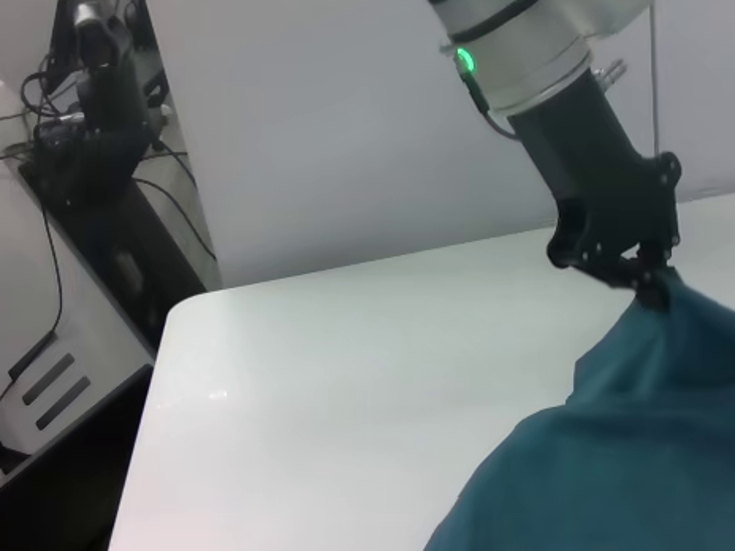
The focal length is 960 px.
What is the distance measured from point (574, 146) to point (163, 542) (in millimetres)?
315

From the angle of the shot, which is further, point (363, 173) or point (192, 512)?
point (363, 173)

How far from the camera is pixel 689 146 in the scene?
79.4 cm

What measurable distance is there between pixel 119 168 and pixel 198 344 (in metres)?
0.94

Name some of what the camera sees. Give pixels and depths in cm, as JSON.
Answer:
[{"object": "shirt", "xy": [697, 490], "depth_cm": 49.1}]

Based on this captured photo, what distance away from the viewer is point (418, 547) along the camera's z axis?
503 mm

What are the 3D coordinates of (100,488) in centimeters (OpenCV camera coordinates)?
(-20.3, 16.3, 75.4)

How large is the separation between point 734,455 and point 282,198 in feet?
1.44

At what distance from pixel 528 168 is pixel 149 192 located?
1.16m

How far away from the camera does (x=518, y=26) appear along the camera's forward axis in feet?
1.53

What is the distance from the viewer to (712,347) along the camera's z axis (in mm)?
560

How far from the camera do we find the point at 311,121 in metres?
0.78

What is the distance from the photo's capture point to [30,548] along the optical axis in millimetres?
712

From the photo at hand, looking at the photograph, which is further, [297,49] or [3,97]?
[3,97]

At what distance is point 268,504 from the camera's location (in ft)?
1.84

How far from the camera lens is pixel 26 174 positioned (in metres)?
1.69

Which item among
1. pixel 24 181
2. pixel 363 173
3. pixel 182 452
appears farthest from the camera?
pixel 24 181

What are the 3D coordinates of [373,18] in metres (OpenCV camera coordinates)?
(0.004, -0.198, 0.740)
